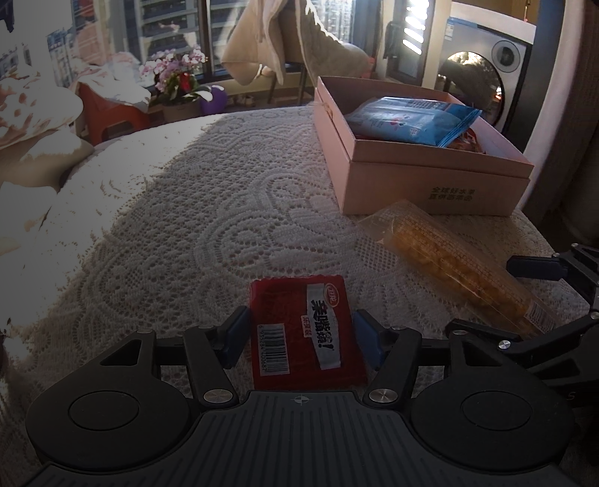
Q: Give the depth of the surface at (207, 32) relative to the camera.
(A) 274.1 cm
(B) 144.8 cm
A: B
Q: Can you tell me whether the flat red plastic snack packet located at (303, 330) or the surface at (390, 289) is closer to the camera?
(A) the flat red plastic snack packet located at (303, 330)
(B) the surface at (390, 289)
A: A
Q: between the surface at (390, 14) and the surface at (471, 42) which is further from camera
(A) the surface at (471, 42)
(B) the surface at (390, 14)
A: B
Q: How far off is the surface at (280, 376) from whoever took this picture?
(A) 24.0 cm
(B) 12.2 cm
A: B
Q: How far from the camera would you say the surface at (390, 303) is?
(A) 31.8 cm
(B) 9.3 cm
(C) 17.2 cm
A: C
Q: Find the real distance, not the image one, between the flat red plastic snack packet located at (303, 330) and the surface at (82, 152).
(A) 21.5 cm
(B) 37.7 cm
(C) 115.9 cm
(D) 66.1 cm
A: B
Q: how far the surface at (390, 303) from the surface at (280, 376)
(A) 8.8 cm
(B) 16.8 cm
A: A
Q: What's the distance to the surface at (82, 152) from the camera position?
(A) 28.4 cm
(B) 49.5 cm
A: A
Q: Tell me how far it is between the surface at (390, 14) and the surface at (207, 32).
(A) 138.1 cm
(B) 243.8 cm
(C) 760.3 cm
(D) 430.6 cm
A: A
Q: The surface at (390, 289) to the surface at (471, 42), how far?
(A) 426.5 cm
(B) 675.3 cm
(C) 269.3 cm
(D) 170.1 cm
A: D
